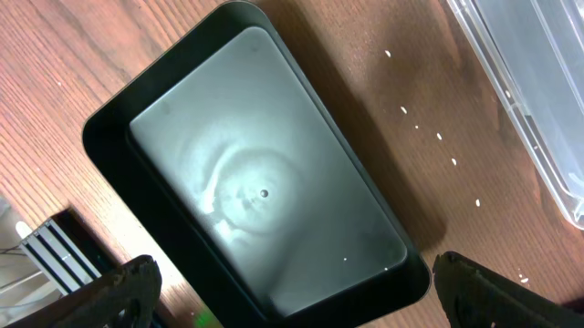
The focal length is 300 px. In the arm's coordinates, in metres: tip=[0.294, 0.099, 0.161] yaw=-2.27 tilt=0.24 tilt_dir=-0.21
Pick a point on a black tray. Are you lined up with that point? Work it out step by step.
Black tray: at (283, 238)
Going straight down, the gripper lands at: (315, 157)
Gap right in the picture ≈ -0.028 m
Gap up in the picture ≈ -0.081 m
Picture right, in the arm's axes = (cos(yaw), sin(yaw)) = (cos(-2.27), sin(-2.27)) = (-0.644, -0.765)
Picture up, in the arm's axes = (-sin(yaw), cos(yaw)) = (0.765, -0.644)
Move = gap right × picture right + gap up × picture up = -0.028 × (-0.644, -0.765) + (-0.081) × (0.765, -0.644) = (-0.044, 0.074) m
New position = tip + move = (0.294, 0.099) + (-0.044, 0.074) = (0.250, 0.173) m
Distance to move = √((-0.044)² + 0.074²) = 0.086 m
Lined up (within 0.02 m)? 0.086 ≥ 0.02, so no
